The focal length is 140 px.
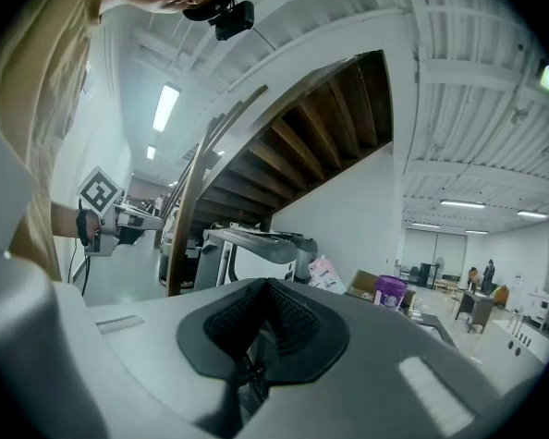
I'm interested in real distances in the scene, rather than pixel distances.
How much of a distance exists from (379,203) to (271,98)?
1621 millimetres

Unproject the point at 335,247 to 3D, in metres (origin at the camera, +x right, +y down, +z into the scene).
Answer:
(0.773, 0.354, 1.681)

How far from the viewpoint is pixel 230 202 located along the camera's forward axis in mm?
1799

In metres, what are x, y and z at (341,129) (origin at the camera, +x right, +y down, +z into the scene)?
(0.675, -0.877, 1.159)

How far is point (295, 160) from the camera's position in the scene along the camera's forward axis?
145.3 cm

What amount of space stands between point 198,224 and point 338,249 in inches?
79.29

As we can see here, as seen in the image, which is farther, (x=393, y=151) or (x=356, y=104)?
(x=393, y=151)

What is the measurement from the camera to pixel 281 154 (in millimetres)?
1387

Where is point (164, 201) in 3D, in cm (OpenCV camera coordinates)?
(-226.6, -35.6, 241.0)

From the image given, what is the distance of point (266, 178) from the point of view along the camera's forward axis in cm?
160.7

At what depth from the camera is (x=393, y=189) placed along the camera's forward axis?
1370mm

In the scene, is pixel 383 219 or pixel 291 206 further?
pixel 291 206

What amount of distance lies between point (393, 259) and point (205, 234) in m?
2.356

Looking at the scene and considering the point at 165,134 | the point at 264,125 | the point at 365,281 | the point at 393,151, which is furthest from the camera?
the point at 165,134

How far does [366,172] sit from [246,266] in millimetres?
1757

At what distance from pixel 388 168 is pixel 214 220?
249.6 cm

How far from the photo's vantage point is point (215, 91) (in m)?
1.149

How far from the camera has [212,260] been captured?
2.961 ft

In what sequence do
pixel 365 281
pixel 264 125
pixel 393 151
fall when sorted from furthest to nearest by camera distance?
pixel 393 151 → pixel 365 281 → pixel 264 125

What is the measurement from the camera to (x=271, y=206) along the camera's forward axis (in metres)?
2.150

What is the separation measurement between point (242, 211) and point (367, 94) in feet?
6.183

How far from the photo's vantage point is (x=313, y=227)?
1889mm

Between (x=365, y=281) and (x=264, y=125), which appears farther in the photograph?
(x=365, y=281)
